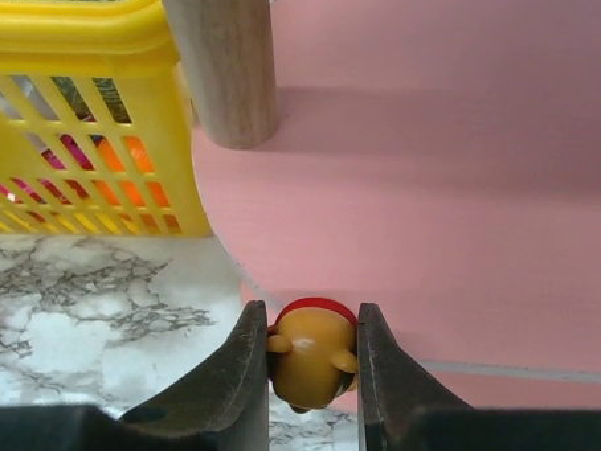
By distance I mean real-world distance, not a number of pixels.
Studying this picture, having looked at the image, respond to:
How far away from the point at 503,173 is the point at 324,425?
219 millimetres

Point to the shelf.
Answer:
(510,127)

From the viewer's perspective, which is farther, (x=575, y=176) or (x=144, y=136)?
(x=144, y=136)

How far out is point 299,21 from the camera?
22.3 centimetres

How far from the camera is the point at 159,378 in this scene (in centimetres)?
35.2

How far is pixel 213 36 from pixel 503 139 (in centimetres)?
11.6

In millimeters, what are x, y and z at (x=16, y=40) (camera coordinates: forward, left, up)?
(165, 85, 56)

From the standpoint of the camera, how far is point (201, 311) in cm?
37.1

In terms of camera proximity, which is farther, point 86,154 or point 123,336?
point 123,336

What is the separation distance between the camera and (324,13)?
0.738 ft

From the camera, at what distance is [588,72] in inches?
8.31

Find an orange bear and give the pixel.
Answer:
(309, 368)

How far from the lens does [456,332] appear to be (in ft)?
0.544

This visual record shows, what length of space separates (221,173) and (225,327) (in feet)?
0.645

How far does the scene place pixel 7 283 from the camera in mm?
382

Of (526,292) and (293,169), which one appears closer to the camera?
(526,292)

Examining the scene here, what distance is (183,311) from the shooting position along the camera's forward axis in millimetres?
371

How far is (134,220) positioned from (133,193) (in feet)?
0.131

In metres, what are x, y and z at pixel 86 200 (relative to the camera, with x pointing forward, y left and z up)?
(0.329, 0.131, 0.015)
